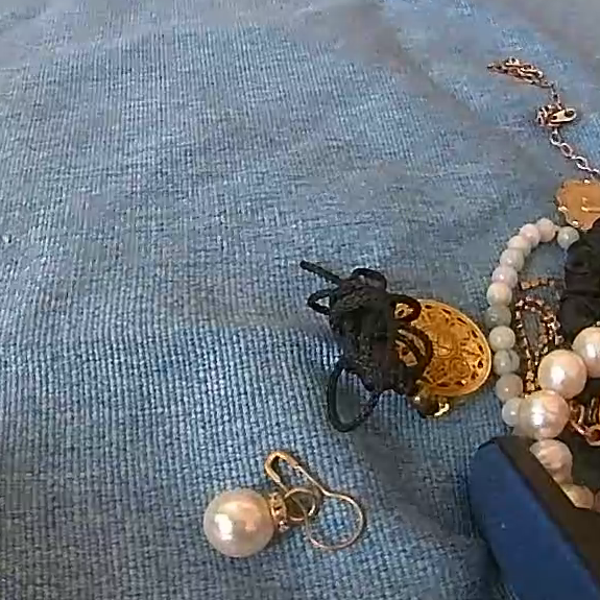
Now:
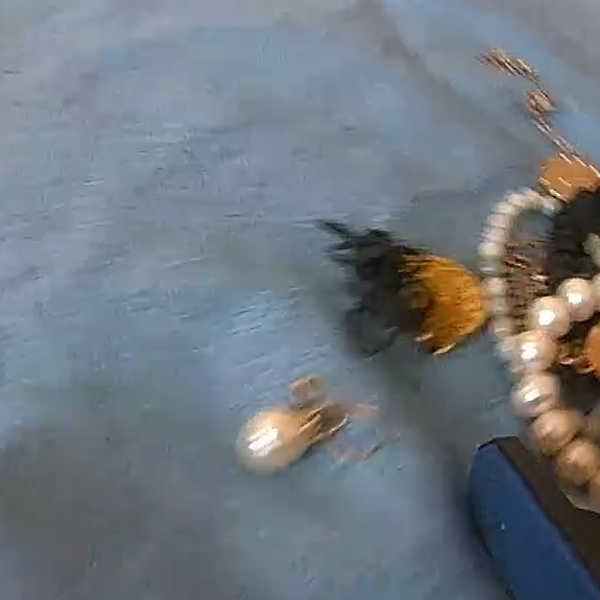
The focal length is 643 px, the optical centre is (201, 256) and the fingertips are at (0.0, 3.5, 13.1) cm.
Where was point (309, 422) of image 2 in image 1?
[278, 507]
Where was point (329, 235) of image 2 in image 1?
[312, 277]
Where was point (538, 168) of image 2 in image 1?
[555, 192]
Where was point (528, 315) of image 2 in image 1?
[538, 372]
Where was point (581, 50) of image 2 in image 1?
out of view
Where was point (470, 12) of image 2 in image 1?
[478, 15]
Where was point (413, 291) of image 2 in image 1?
[408, 344]
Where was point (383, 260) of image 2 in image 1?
[370, 309]
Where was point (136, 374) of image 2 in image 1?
[91, 434]
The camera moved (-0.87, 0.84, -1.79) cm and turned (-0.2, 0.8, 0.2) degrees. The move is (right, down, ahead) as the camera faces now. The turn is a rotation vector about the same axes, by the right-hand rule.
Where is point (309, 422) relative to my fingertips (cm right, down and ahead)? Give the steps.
Same point in image 1: (278, 507)
Lens distortion: too large to triangulate
Depth by eye ≈ 12.5 cm
Right of the camera ≈ 2.2 cm
Down from the camera ≈ 3.4 cm
Offset = (right, down, depth) − fingertips = (2.2, 3.4, 12.5) − (0.0, 3.5, 13.1) = (2.2, -0.1, -0.6) cm
Between the fingers? maybe
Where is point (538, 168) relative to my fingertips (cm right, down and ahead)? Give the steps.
Same point in image 1: (555, 192)
Lens distortion: too large to triangulate
Depth by eye ≈ 17.9 cm
Right of the camera ≈ 10.5 cm
Down from the camera ≈ -2.7 cm
Offset = (right, down, depth) − fingertips = (10.5, -2.7, 17.9) − (0.0, 3.5, 13.1) = (10.5, -6.2, 4.8) cm
Between the fingers? no
